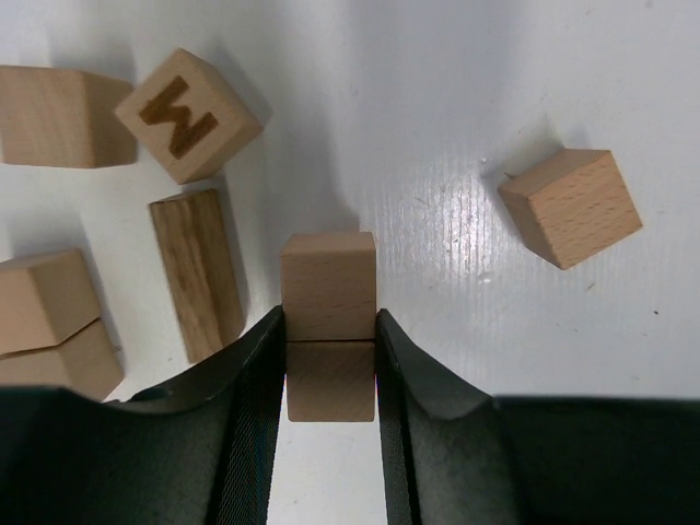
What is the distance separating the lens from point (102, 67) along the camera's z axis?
15.5 cm

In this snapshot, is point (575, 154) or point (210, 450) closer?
point (210, 450)

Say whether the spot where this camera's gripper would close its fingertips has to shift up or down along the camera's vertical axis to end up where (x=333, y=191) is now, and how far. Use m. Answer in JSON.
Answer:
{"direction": "up", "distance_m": 0.046}

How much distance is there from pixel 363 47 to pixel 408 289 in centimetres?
9.4

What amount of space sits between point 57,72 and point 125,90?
0.081 feet

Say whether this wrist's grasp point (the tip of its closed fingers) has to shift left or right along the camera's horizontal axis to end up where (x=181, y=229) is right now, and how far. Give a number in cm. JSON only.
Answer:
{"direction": "left", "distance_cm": 5.0}

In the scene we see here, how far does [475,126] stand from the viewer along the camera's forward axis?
0.525ft

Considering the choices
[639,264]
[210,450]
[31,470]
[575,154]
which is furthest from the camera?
[639,264]

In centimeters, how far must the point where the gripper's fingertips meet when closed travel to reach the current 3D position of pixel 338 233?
3.0

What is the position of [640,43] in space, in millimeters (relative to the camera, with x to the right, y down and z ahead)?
(105, -80, 152)

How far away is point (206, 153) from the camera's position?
0.135 metres

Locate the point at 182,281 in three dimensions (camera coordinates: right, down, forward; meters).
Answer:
(-0.057, 0.006, 0.147)

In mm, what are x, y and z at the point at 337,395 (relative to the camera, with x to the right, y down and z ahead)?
(-4, 44, 143)

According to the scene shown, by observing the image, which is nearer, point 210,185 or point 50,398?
point 50,398

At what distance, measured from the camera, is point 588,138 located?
161mm

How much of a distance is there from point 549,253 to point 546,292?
0.121 ft

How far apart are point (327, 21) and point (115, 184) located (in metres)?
0.101

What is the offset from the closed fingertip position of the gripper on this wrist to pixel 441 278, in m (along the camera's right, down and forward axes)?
(0.044, -0.012, 0.027)

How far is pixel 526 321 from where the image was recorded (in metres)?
0.182

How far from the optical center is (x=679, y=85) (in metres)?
0.156

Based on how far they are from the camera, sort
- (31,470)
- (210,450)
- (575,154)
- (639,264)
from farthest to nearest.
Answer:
(639,264), (575,154), (210,450), (31,470)

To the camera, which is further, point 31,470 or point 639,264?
point 639,264

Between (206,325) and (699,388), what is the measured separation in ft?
0.706

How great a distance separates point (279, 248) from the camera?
0.173 m

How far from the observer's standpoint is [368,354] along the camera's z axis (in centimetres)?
13.9

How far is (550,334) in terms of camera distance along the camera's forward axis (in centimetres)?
18.4

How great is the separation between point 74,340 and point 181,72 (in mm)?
110
